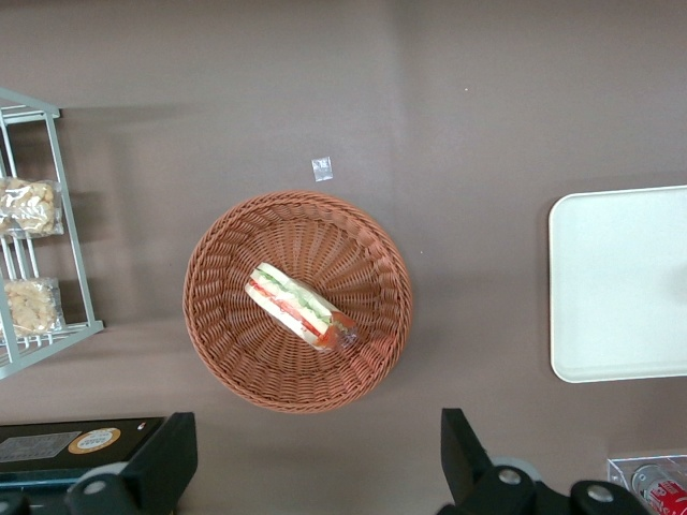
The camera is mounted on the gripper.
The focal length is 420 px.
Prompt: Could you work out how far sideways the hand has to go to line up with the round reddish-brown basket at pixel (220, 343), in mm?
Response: Left: 158 mm

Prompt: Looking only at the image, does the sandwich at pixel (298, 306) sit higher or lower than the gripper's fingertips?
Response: Higher

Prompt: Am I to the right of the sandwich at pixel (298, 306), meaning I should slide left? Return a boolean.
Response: True

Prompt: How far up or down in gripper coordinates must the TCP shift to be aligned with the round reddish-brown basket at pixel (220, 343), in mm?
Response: Down: 123 mm

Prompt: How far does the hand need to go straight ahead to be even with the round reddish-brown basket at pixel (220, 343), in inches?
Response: 15.4 in

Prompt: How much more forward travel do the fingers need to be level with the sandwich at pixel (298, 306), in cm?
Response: 32.3 cm

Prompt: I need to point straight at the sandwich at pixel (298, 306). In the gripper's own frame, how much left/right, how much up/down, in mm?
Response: Left: 42 mm, then down: 52 mm

